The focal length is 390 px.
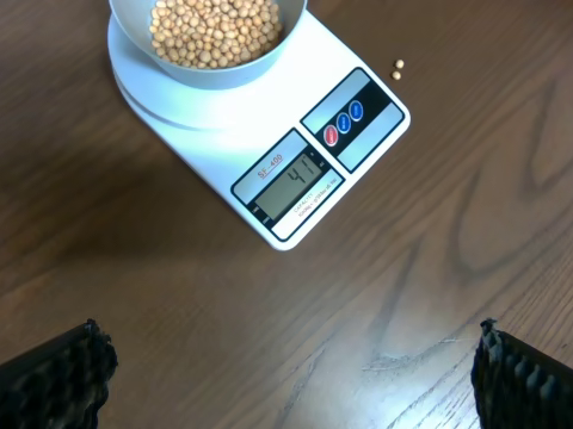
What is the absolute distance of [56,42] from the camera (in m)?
0.309

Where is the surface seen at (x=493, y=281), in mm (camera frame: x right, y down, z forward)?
(163, 53, 299)

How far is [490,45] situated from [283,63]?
0.643ft

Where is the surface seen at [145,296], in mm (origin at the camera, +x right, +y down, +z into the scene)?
(-101, 58, 279)

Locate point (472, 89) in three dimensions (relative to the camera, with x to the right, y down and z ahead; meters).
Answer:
(0.160, -0.108, 0.328)

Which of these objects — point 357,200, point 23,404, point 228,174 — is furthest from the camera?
point 357,200

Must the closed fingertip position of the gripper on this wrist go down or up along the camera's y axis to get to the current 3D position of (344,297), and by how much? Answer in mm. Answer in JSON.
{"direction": "down", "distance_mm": 28}

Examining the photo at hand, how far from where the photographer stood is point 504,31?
0.342 meters

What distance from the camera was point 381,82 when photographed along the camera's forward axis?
301 millimetres

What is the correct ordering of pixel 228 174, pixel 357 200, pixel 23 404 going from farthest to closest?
pixel 357 200 > pixel 228 174 > pixel 23 404

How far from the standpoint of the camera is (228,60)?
26.1 centimetres

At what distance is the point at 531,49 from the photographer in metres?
0.340

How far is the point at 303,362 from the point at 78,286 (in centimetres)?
16.9

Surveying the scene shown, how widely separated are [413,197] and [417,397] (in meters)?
0.150

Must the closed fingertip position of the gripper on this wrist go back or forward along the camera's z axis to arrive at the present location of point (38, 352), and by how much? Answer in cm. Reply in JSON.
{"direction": "back", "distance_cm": 1.8}

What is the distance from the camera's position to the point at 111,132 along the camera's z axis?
299 millimetres

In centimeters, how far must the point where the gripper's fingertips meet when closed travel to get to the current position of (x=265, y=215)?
18.5

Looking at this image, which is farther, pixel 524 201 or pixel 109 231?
pixel 524 201

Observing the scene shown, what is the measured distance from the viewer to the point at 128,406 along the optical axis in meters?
0.265

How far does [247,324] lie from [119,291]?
94mm

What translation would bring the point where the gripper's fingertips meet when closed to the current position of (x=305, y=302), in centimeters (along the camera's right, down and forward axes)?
(1.2, 3.1, 19.1)

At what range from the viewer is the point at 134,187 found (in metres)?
0.292

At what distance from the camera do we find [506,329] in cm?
29.2

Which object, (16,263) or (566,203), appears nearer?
(16,263)

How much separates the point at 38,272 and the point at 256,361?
0.545 ft

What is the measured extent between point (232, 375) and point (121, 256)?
0.382ft
